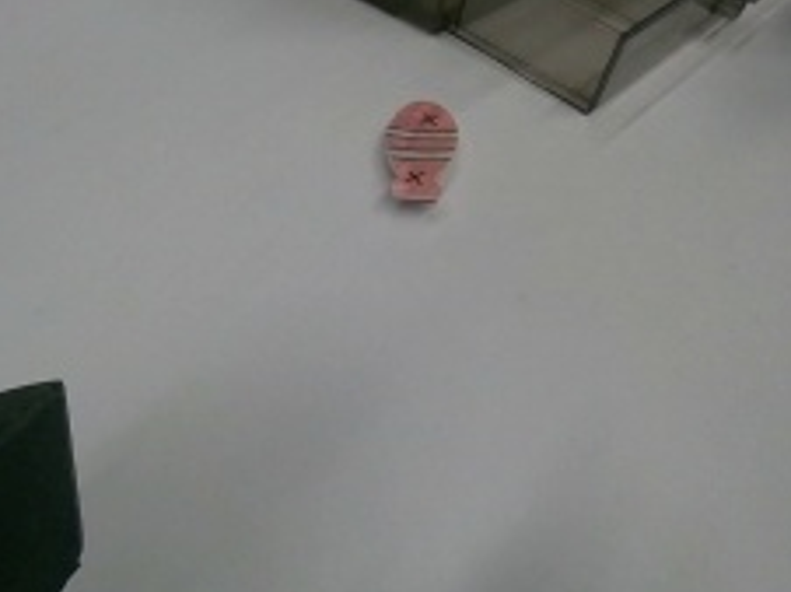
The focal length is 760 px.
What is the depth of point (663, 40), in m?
0.288
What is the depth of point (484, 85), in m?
0.278
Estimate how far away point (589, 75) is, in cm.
26.9
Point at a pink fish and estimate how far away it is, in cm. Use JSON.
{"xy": [421, 138], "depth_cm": 24.3}
